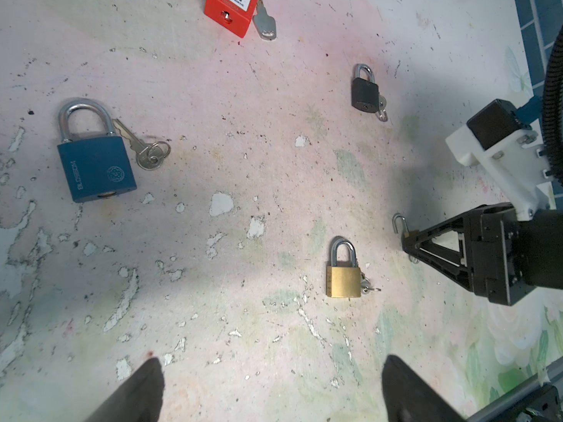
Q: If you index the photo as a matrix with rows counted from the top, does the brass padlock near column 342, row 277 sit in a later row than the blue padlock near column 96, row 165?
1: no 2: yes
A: 2
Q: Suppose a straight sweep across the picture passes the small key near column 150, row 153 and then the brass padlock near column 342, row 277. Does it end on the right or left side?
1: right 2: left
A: 1
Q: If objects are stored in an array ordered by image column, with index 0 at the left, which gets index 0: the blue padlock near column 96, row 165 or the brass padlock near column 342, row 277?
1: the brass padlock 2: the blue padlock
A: 2
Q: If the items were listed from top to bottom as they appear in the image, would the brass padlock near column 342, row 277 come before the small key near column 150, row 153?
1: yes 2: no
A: 2
